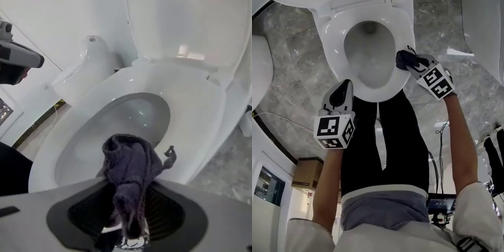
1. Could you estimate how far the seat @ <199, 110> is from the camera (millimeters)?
Approximately 164 mm
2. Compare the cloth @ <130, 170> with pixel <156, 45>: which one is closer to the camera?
The cloth @ <130, 170>
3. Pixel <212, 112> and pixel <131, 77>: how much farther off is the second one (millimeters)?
Approximately 181 mm
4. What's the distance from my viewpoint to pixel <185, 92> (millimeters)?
Approximately 211 mm
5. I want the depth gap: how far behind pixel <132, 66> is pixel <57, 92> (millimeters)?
Approximately 641 mm
